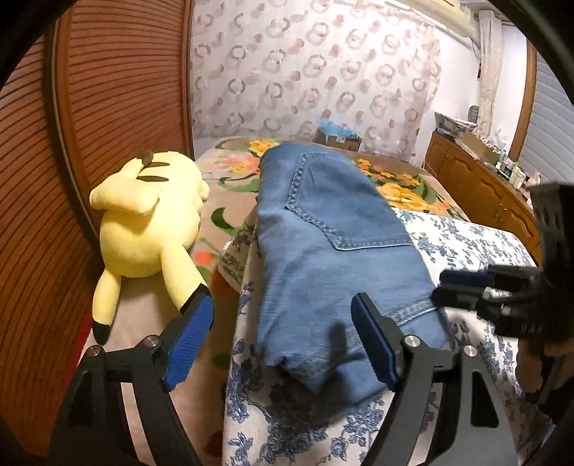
Of the spot at pixel (193, 372) and the spot at pixel (335, 135), the one in front from the camera's view is the spot at pixel (193, 372).
Of the spot at pixel (319, 65) and the spot at pixel (343, 407), the one sitting further away is the spot at pixel (319, 65).
The spot at pixel (245, 281) lies at roughly 20.3 cm from the camera.
The Euclidean distance from the spot at pixel (335, 135) to the spot at pixel (275, 65) measures 77.3 cm.
The camera is separated from the spot at pixel (212, 213) by 60.6 cm.
From the lens, the spot at pixel (275, 65) is about 135.2 cm away.
